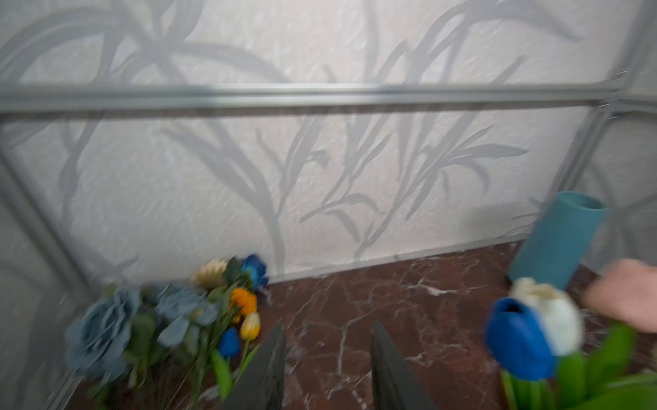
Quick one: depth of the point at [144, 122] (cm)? ~38.0 cm
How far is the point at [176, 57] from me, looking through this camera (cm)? ~35.5 cm
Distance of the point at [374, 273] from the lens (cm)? ~57.3 cm
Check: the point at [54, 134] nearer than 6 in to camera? Nope
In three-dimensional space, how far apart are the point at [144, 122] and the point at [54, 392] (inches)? ~17.4 in
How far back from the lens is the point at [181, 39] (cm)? ~34.7 cm
